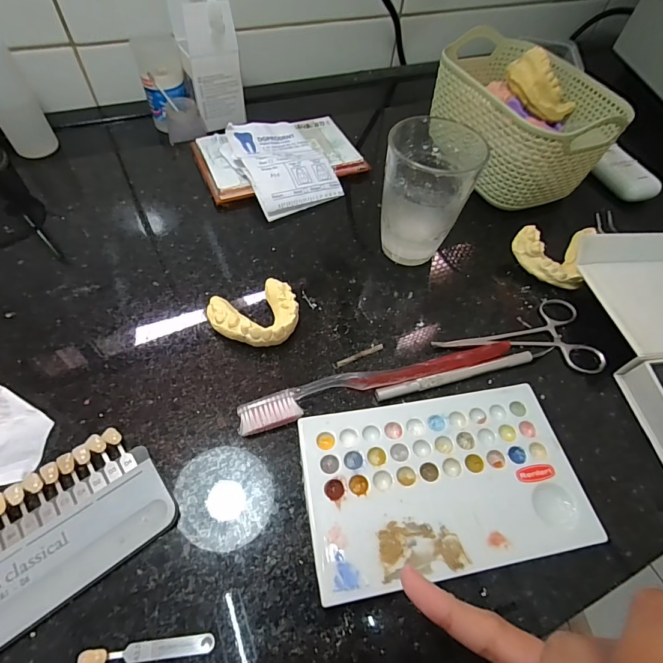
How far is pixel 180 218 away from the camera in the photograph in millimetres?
339

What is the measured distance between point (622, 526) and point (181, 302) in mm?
314

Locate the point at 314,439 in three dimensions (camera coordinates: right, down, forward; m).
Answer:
(-0.010, 0.063, 0.228)

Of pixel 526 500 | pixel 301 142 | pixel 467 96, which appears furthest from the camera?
pixel 301 142

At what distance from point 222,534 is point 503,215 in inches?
13.84

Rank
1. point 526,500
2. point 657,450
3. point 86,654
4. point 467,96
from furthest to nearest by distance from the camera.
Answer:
point 467,96 → point 657,450 → point 526,500 → point 86,654

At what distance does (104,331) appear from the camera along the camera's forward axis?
27.1 cm

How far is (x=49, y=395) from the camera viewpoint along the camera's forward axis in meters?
0.242

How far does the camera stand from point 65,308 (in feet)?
0.912

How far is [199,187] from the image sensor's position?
0.363m

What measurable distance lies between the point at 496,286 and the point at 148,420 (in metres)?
0.275

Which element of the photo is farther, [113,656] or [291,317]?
[291,317]

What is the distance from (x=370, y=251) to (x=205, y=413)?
185 mm

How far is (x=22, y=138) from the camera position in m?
0.385

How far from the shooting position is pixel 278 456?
9.09 inches

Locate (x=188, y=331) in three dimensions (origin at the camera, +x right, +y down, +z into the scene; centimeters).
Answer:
(-10.1, 0.0, 27.5)

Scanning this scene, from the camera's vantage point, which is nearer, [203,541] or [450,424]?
[203,541]

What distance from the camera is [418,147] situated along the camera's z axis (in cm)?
29.2

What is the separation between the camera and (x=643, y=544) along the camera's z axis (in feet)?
0.708

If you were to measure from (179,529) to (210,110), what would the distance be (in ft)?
1.357

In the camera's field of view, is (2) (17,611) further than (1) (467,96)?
No

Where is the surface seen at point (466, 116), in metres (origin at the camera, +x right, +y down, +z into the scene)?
(0.124, -0.197, 0.357)

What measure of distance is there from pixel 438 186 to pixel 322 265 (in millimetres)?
109
